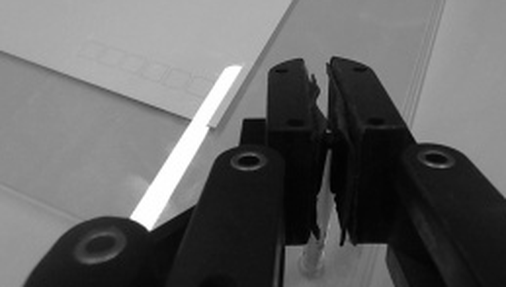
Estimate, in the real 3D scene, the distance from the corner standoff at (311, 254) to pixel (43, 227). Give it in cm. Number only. 8.5
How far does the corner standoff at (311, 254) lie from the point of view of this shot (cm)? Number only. 12.6
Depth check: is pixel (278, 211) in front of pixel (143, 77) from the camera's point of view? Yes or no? Yes
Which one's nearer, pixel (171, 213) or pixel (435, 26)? pixel (171, 213)
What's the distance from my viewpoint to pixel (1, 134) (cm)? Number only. 16.2
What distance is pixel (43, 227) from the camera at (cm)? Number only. 14.1
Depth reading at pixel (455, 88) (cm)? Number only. 16.5
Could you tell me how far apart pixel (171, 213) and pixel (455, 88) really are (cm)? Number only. 12.0
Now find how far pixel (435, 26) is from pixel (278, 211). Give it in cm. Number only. 15.6
